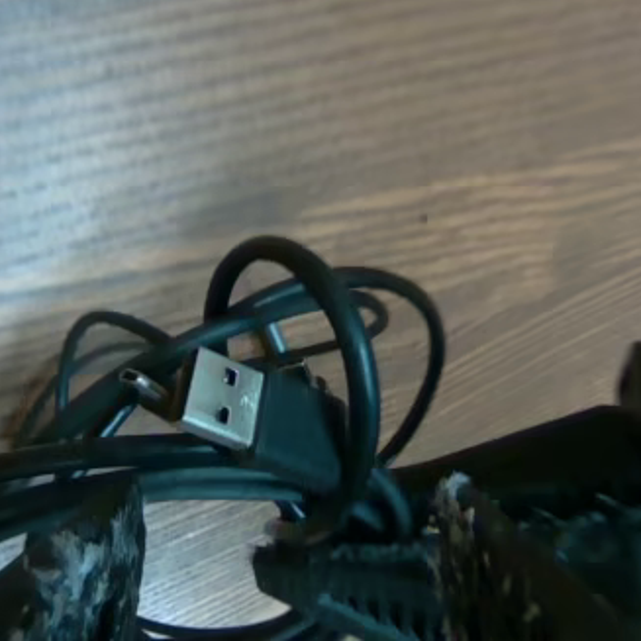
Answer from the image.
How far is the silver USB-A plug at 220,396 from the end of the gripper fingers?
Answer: 33 millimetres
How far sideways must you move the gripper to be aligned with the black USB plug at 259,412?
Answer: left: 8 millimetres
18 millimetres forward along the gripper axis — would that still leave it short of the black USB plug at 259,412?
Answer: yes
